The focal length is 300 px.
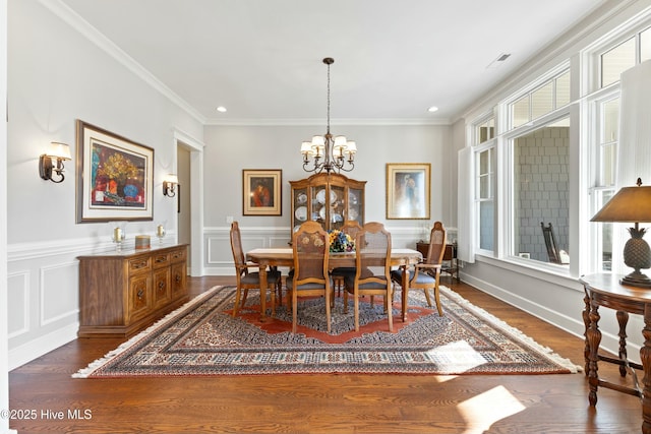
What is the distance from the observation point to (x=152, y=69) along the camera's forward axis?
143 inches

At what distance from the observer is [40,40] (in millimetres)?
2402

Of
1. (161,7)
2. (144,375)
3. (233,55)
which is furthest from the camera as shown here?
(233,55)

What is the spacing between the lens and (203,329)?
2.92m

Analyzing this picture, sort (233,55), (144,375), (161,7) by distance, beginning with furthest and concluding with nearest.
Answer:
(233,55)
(161,7)
(144,375)

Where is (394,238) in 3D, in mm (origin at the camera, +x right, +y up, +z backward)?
(1277, -397, -5531)

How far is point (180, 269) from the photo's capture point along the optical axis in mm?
3838

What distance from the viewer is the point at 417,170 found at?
18.2 ft

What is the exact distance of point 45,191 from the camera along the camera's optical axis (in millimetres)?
2449

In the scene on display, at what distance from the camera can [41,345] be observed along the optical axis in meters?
2.40

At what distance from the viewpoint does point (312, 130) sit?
551cm

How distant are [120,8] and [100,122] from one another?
3.63 ft

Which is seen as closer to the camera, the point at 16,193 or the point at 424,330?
the point at 16,193

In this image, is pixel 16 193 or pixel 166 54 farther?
pixel 166 54

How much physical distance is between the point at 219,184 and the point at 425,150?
391 cm

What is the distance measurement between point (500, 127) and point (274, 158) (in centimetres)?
367

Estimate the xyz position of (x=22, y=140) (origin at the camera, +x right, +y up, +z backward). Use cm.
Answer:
(-230, 58, -226)

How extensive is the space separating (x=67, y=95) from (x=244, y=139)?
3008 mm

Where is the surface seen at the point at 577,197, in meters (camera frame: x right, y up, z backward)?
(2.38, 0.18, -2.81)

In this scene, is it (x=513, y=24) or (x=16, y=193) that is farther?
(x=513, y=24)

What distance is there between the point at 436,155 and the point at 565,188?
264cm

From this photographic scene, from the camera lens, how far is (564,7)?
99.9 inches

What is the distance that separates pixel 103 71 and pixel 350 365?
3716 millimetres
